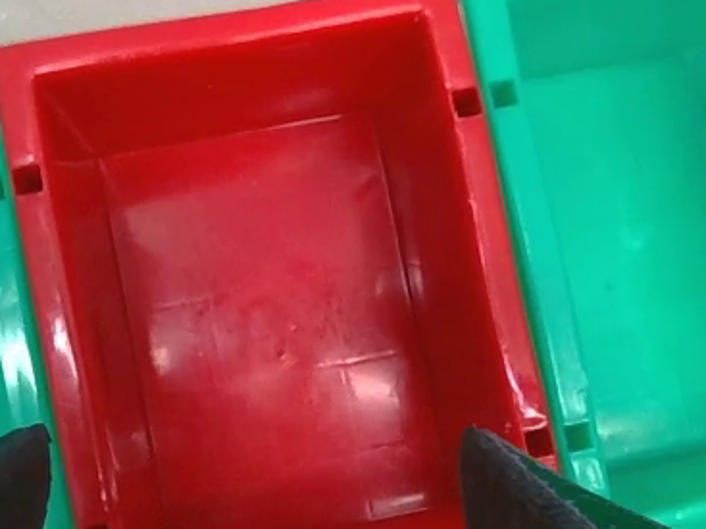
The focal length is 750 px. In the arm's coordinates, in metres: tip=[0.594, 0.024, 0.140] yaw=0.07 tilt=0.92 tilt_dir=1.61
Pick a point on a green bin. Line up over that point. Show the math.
Green bin: at (689, 89)
Going straight down, the gripper lands at: (251, 412)
Gap right in the picture ≈ 0.160 m
Gap up in the picture ≈ 0.117 m
Picture right, in the arm's axes = (cos(yaw), sin(yaw)) = (cos(0.07), sin(0.07)) = (0.998, 0.070)
Picture up, in the arm's axes = (-sin(yaw), cos(yaw)) = (-0.070, 0.998)
Move = gap right × picture right + gap up × picture up = 0.160 × (0.998, 0.070) + 0.117 × (-0.070, 0.998) = (0.151, 0.128) m
Target = tip + move = (0.594, 0.024) + (0.151, 0.128) = (0.745, 0.152) m
Distance to move = √(0.151² + 0.128²) = 0.198 m
Lined up already (within 0.02 m)? 0.198 ≥ 0.02, so no
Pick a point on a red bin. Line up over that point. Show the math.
Red bin: at (262, 204)
Going straight down, the gripper lands at: (251, 412)
Gap right in the picture ≈ 0.004 m
Gap up in the picture ≈ 0.073 m
Picture right, in the arm's axes = (cos(yaw), sin(yaw)) = (cos(0.07), sin(0.07)) = (0.998, 0.070)
Picture up, in the arm's axes = (-sin(yaw), cos(yaw)) = (-0.070, 0.998)
Move = gap right × picture right + gap up × picture up = 0.004 × (0.998, 0.070) + 0.073 × (-0.070, 0.998) = (-0.001, 0.073) m
Target = tip + move = (0.594, 0.024) + (-0.001, 0.073) = (0.593, 0.097) m
Distance to move = √((-0.001)² + 0.073²) = 0.073 m
Lined up already (within 0.02 m)? 0.073 ≥ 0.02, so no
